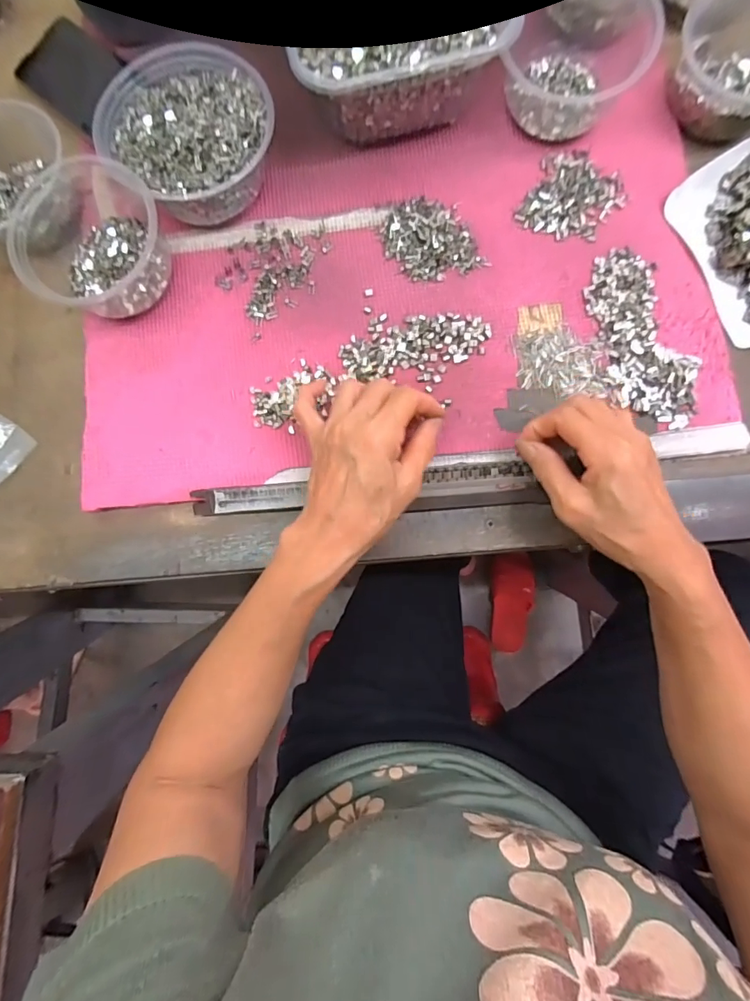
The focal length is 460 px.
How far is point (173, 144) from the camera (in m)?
0.355
